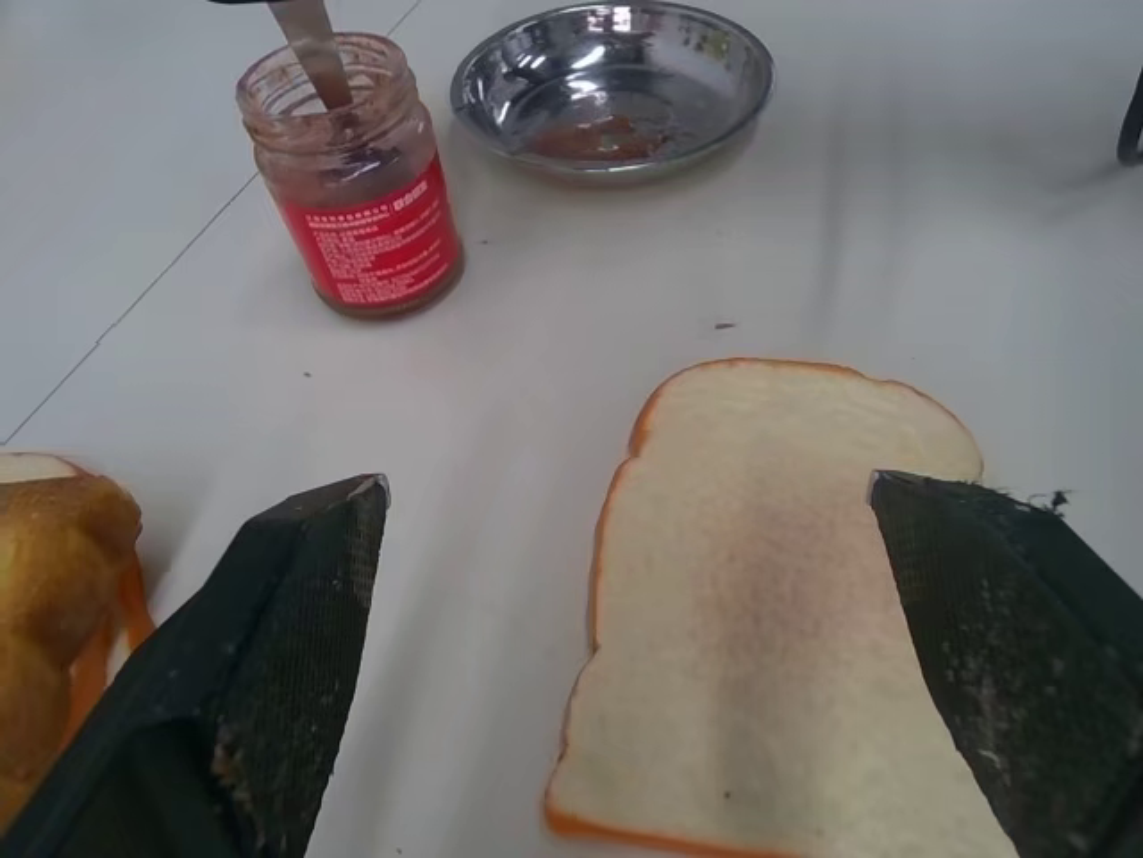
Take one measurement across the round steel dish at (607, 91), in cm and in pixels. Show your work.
Physical size ≈ 13.7 cm
Edges: (450, 91), (770, 91)
Size in the image = 770 - 450 = 320 px
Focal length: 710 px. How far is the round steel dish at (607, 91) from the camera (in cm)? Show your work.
Depth = focal length · physical size / size in the image = 710 · 13.7 / 320 = 30.4 cm
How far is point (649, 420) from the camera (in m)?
0.20
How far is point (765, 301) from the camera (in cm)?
24.6
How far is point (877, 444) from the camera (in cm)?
19.3
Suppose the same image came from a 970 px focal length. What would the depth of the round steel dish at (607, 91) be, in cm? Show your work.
Depth = focal length · physical size / size in the image = 970 · 13.7 / 320 = 41.5 cm
